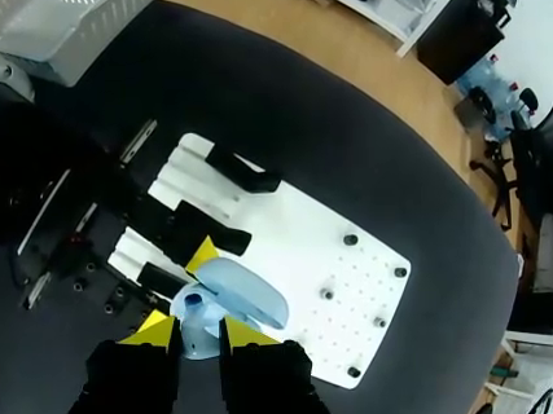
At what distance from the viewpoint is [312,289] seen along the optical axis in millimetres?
261

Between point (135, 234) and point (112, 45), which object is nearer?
point (135, 234)

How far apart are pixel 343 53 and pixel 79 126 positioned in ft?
4.904

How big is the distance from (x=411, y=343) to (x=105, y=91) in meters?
0.477

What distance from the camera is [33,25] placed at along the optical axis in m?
0.236

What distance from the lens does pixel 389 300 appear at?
28.4 centimetres

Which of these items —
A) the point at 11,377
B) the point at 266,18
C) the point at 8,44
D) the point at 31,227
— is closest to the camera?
the point at 31,227

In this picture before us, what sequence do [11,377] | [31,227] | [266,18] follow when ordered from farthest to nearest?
[266,18]
[11,377]
[31,227]

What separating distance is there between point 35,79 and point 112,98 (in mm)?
135

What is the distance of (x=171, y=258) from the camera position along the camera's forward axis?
12.5cm

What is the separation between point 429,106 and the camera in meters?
1.451

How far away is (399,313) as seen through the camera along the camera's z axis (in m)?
0.288

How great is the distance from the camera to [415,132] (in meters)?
0.354

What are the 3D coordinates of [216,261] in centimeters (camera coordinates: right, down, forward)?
(-2.6, 2.4, 11.7)

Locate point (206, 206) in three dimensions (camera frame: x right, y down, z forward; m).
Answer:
(-0.064, -0.001, 0.248)

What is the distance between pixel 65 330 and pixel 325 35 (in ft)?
5.563

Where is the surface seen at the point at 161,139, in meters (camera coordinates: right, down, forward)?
(-0.114, -0.071, 0.255)

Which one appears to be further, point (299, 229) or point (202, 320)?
point (299, 229)

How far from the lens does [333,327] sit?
26.0 cm

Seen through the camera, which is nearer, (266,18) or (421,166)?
(421,166)

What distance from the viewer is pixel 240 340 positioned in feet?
0.279

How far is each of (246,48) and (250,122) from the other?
11.4 centimetres

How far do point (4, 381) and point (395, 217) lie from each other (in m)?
0.510
